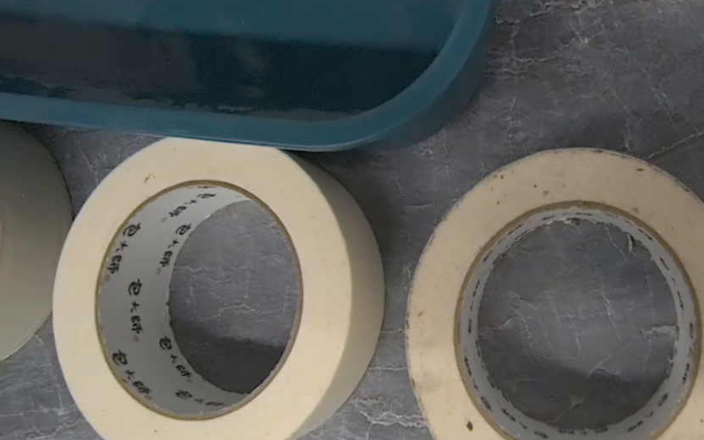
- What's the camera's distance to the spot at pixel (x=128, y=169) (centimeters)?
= 24.1
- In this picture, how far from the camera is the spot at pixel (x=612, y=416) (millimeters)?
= 201
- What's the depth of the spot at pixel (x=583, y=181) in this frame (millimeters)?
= 179
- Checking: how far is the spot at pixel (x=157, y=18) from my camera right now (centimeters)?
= 28.8
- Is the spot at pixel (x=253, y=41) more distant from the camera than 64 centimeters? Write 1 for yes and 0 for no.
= 0
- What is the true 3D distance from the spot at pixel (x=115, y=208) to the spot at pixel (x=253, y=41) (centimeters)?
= 8.7
